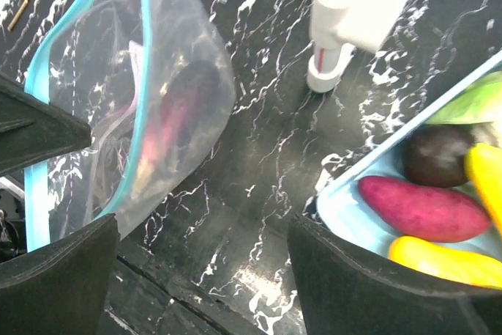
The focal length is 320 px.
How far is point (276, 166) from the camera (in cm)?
37.7
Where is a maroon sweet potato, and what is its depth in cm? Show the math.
Pixel: (435, 214)
Opposite edges: (418, 237), (427, 187)
Size in pixels = √((427 - 418)² + (237 - 187)²) = 51 px
True size ≈ 4.7 cm
Depth = focal length × true size / size in pixels = 320 × 4.7 / 51 = 29.5 cm
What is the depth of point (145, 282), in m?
0.404
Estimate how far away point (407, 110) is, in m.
0.347
